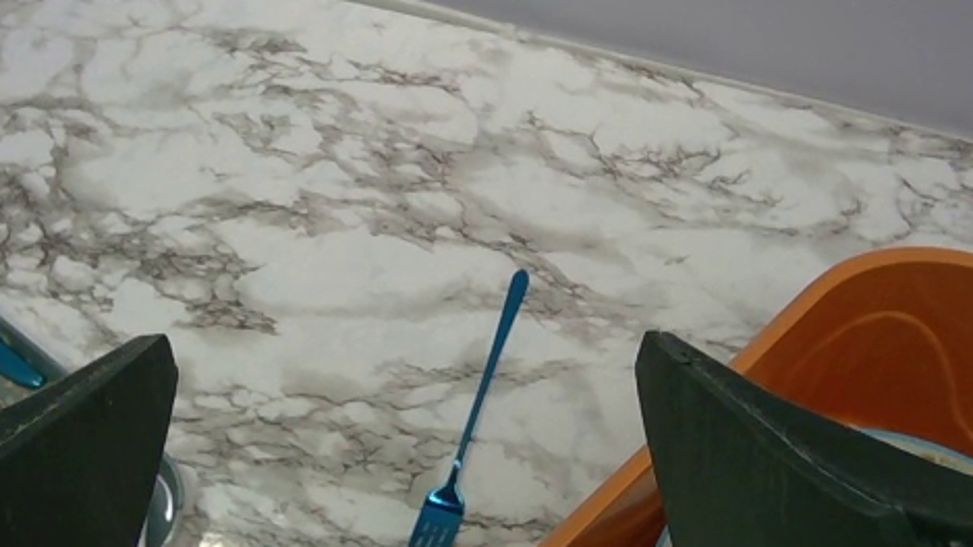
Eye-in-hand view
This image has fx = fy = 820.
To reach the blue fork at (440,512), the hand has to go right.
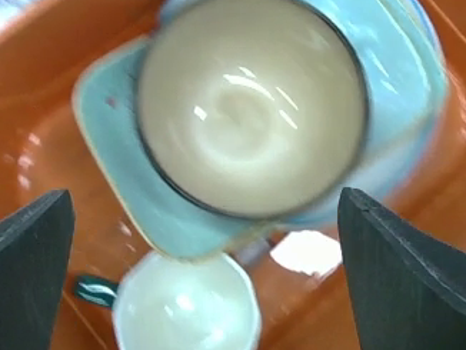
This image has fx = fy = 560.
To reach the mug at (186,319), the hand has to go left.
